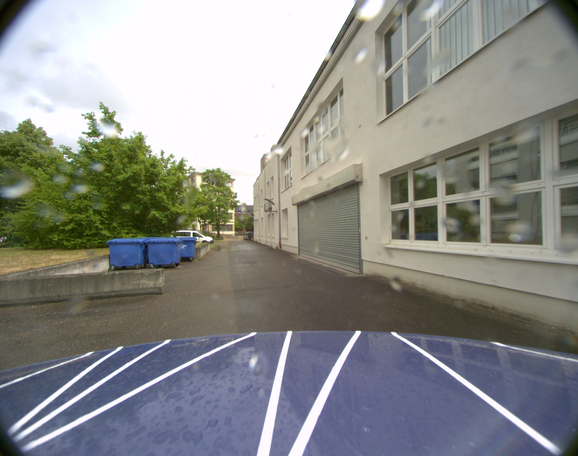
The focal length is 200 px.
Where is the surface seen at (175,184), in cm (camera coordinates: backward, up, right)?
(-1356, 306, -764)

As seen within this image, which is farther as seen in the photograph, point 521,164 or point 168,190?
point 168,190

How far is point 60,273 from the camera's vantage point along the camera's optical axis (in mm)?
5832

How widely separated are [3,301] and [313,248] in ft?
31.2

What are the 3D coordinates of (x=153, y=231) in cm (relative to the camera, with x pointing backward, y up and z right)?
(-1338, -8, -898)

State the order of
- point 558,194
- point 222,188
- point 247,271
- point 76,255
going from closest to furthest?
point 558,194
point 247,271
point 76,255
point 222,188

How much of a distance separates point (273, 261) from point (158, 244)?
5614 mm

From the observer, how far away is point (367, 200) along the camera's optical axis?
6.48m

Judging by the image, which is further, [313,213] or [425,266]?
[313,213]

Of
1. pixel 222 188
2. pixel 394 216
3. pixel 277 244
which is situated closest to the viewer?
pixel 394 216

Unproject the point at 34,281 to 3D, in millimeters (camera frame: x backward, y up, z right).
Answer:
(-5008, -1259, -6323)

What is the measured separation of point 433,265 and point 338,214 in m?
4.26

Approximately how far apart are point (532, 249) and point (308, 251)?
8.96m

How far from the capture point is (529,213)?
310 inches

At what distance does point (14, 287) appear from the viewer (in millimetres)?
3954

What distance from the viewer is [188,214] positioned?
15.5 metres

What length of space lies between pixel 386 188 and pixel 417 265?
7.96 ft

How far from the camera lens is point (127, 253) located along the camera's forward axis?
820 centimetres

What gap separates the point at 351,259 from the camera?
24.0 ft

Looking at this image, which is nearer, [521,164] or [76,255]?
[521,164]

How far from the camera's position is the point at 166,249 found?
8614 millimetres

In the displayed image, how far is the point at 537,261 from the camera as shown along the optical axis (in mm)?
3147

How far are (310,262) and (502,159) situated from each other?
820 cm
